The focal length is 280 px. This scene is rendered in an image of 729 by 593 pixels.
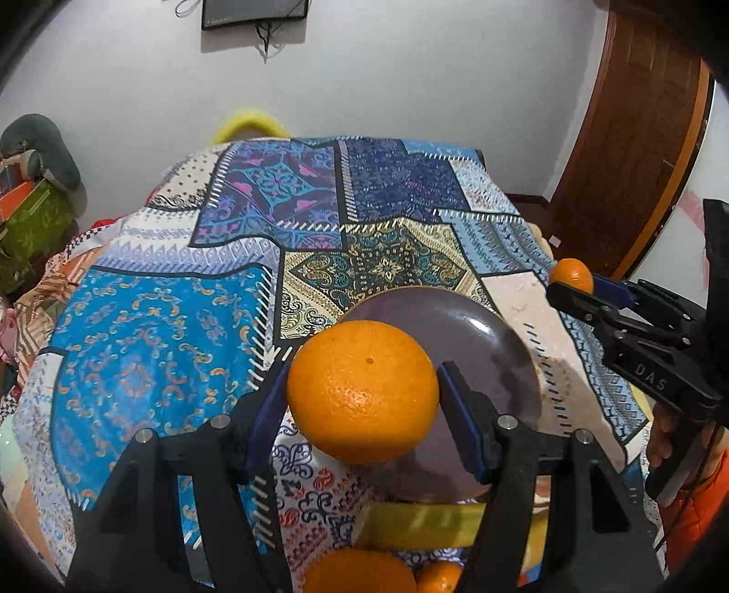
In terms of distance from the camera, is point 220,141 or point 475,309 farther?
point 220,141

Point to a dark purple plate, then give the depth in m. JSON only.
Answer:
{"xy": [491, 346], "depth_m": 0.246}

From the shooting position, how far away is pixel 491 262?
35.6cm

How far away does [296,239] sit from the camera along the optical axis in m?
0.33

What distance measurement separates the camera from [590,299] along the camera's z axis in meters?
0.13

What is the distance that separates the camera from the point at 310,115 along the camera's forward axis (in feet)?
3.30

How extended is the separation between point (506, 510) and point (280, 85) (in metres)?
1.26

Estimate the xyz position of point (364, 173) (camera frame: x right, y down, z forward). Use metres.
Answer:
(-0.002, -0.202, 0.441)

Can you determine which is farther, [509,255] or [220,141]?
[220,141]

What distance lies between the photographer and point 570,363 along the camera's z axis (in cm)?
25.2

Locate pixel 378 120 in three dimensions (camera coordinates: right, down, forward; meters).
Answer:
(0.060, -0.798, 1.114)

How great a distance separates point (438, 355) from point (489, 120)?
5.132ft

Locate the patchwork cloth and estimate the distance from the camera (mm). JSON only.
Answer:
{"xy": [160, 346], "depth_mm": 190}

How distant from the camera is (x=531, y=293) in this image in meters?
0.32

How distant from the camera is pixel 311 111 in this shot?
39.21 inches

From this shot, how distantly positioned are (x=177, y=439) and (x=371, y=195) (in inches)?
15.75

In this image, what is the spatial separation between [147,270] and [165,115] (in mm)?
1031

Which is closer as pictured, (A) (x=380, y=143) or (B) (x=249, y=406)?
(B) (x=249, y=406)

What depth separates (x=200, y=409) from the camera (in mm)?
181
